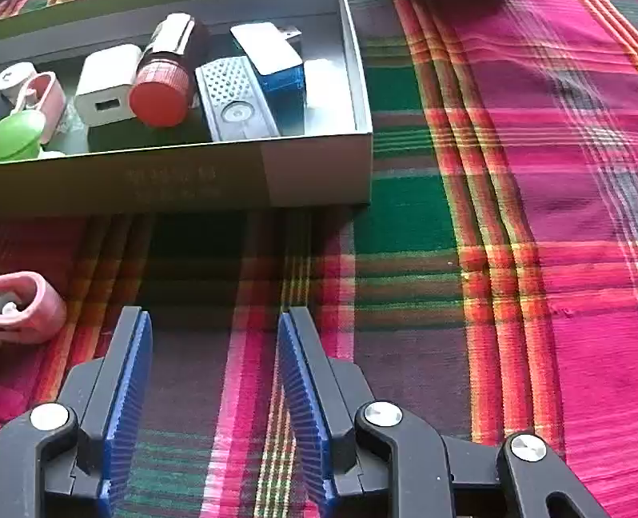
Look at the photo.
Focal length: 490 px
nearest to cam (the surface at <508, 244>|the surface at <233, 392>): surface at <233, 392>
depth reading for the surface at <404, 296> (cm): 16.2
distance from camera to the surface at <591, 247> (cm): 16.6
